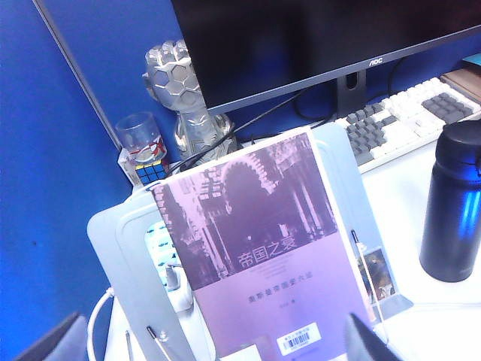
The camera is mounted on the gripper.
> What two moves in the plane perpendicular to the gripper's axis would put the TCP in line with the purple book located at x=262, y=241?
Move 22 millimetres right and 119 millimetres down.
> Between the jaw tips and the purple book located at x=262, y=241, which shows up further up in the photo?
In the photo, the purple book located at x=262, y=241 appears further up.
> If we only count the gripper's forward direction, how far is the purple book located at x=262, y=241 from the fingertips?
182 millimetres more.
